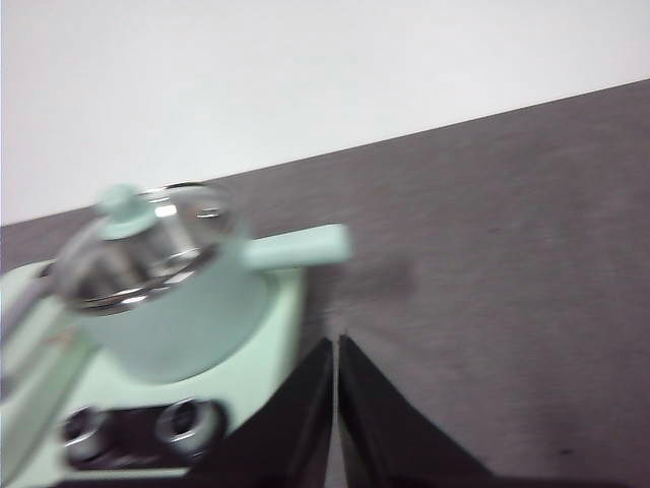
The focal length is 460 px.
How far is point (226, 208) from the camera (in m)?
0.37
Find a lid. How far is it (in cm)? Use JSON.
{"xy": [153, 239], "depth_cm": 36.1}
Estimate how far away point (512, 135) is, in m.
0.64
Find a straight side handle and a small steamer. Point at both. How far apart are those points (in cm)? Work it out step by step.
Straight side handle: pixel (301, 246), depth: about 35.1 cm
Small steamer: pixel (183, 316), depth: about 33.0 cm
Difference in the image plane: about 9.7 cm
Depth difference = 35.1 - 33.0 = 2.1 cm
Distance = sqrt(difference in the image plane^2 + depth difference^2) = sqrt(9.7^2 + 2.1^2) = 9.9 cm
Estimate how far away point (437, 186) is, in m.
0.59
